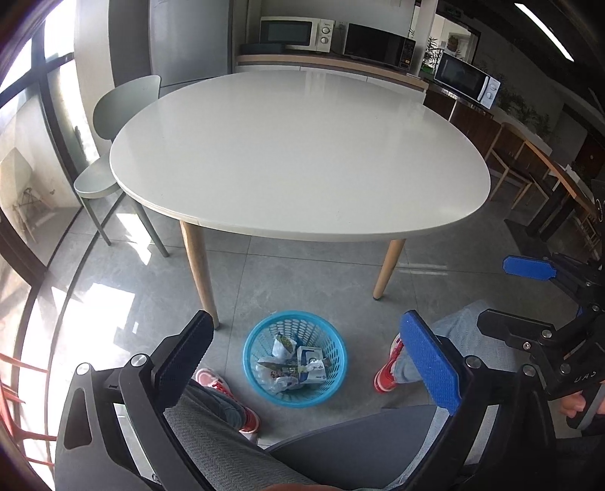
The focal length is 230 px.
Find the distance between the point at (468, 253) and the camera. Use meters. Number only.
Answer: 1.08
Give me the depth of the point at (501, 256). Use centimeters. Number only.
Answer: 111
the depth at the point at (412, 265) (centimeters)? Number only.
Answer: 100
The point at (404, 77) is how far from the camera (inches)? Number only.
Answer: 40
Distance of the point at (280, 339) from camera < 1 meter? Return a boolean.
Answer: true
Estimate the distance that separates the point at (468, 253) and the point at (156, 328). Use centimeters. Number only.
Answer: 155
